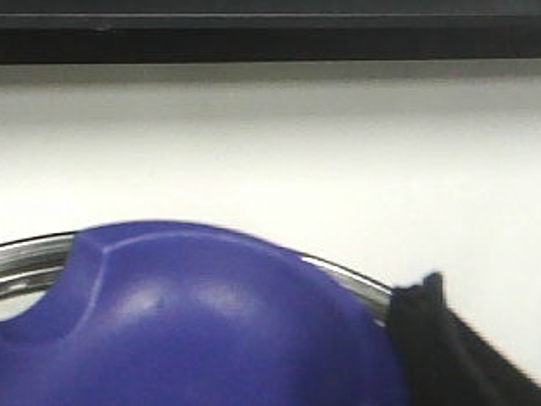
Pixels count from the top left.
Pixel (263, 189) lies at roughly 0.468 metres from the camera.
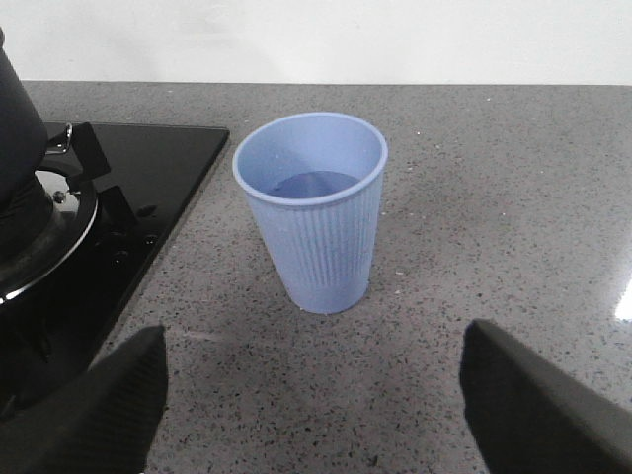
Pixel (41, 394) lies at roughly 0.285 metres from the camera.
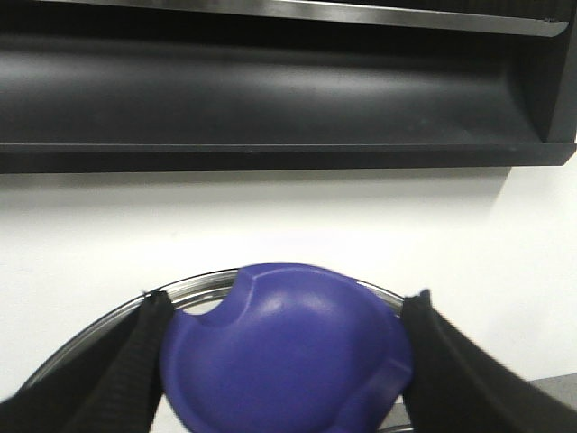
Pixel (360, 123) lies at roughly 0.391 metres from the camera.
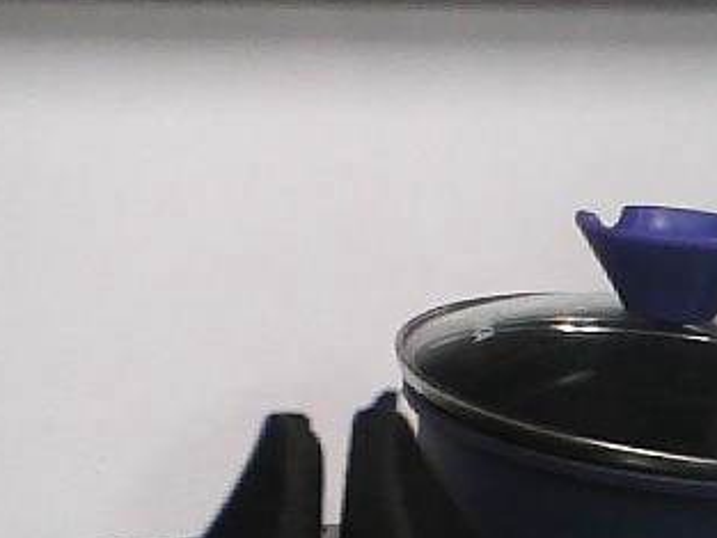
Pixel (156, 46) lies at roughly 0.551 metres from the camera.
